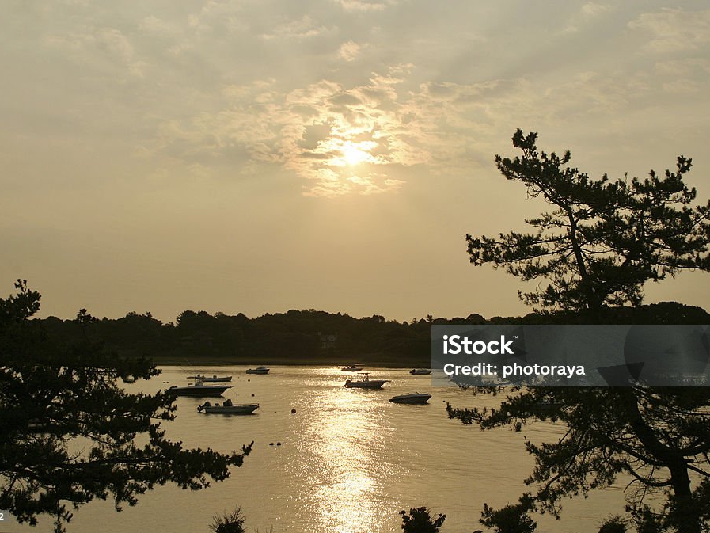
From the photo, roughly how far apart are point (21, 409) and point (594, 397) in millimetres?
13423

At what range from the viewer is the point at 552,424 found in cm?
5651

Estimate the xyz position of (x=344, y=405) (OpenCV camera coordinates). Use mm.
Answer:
(-1157, 15693, 74620)

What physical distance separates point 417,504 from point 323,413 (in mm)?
36841

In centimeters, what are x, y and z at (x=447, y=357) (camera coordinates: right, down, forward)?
(356, 350, 2547)

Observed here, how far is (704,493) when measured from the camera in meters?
14.9

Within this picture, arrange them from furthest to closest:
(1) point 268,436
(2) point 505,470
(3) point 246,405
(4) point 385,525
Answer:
(3) point 246,405 > (1) point 268,436 > (2) point 505,470 > (4) point 385,525

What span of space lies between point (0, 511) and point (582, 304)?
14969mm

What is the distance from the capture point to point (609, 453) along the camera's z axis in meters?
16.9

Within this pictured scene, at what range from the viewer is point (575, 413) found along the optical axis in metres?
16.8

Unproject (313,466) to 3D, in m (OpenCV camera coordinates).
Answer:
(-2.57, 12.28, 40.61)

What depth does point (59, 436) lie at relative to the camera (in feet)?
51.7

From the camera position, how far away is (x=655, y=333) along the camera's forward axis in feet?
56.9

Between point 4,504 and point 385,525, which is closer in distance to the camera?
point 4,504

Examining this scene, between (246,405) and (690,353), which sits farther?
(246,405)

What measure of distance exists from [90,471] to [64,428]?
1185 mm

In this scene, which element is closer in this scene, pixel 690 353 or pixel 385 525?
pixel 690 353

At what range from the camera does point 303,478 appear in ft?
122

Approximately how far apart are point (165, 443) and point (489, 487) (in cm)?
2297

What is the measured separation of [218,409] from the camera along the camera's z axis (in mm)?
66443

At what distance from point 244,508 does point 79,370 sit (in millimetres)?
16545

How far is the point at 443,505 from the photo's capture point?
3088 centimetres

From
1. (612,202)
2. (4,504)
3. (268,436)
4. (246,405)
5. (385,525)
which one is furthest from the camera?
(246,405)
